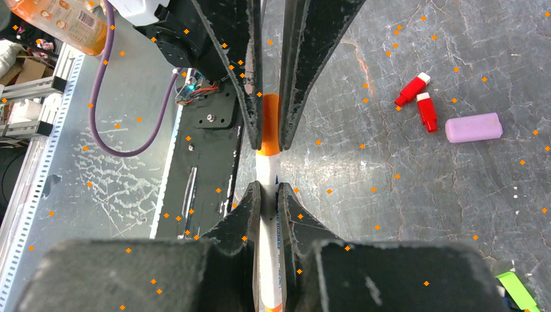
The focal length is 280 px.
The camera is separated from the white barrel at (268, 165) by 5.5 in.
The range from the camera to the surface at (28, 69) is 83.8 in.
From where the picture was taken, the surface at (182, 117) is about 17.3 in away.
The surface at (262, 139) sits 5.4 in from the camera.
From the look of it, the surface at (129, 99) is 20.4 in from the camera.
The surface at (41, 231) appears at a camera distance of 21.1 in.
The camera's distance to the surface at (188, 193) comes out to 15.6 in.
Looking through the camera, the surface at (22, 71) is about 83.6 in away.
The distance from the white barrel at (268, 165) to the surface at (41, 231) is 24.1 in.
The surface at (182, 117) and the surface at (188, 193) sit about 4.8 in from each other.
